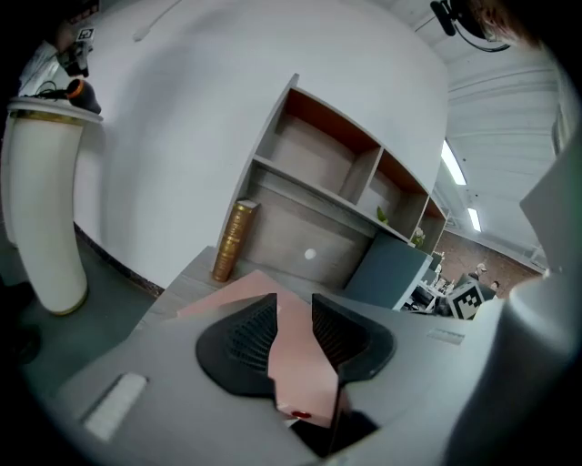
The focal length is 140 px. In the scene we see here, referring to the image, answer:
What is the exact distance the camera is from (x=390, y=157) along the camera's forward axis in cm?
35.3

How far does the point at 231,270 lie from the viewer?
1.181 feet

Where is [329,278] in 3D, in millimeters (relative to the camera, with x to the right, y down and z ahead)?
(166, 224, 593)

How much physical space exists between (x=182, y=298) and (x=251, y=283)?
160 mm

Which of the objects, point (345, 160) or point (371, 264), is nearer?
point (345, 160)

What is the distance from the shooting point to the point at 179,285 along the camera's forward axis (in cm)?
24.9

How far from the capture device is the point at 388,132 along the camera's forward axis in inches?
17.43

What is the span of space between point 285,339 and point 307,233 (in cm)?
36.3

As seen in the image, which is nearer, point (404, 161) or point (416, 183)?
point (416, 183)

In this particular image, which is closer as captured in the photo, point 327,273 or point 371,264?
point 371,264

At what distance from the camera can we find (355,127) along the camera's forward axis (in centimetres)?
31.1

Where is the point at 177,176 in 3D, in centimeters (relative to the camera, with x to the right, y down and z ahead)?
(-40.1, -18.7, 37.7)

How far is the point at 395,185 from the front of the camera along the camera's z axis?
1.675 ft

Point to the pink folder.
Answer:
(293, 359)

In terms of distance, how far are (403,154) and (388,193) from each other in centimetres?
21.0

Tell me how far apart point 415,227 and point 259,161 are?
0.591m

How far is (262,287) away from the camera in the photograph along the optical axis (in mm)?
317

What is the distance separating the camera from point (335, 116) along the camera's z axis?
0.305m
